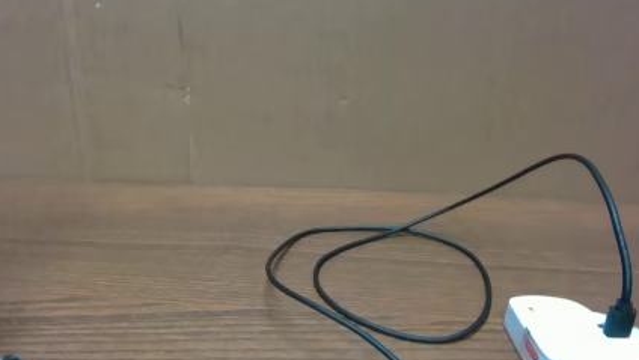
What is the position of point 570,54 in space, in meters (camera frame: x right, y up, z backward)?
(0.276, 0.138, -0.569)

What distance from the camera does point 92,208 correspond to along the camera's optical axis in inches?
22.01

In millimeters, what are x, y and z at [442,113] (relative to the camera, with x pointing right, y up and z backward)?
(144, 78, -598)

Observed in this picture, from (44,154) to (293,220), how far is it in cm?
35.4

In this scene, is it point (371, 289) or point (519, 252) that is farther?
point (519, 252)

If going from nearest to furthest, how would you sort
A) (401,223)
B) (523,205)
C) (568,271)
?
(568,271), (401,223), (523,205)

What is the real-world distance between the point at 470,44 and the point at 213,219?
0.35 m

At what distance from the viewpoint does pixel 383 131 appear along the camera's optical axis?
0.61 metres

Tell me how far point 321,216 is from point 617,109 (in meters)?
0.36

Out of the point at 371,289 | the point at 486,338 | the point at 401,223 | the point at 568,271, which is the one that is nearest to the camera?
the point at 486,338

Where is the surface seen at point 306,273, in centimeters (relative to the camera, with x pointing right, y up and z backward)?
(-1.2, -8.7, -45.4)

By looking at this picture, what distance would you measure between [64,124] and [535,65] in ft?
1.89

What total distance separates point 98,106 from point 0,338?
33.0cm

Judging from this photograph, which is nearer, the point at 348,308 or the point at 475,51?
the point at 348,308

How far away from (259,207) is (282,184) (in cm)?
6.6

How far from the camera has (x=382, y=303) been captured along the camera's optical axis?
16.46 inches

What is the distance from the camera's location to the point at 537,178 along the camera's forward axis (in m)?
0.63

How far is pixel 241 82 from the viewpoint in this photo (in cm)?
58.8

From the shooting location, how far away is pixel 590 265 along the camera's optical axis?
1.603ft

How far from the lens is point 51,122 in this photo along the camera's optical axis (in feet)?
2.00

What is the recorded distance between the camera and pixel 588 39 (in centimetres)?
56.3

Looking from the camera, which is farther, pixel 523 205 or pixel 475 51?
pixel 523 205

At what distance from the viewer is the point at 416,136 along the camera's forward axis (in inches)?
23.99
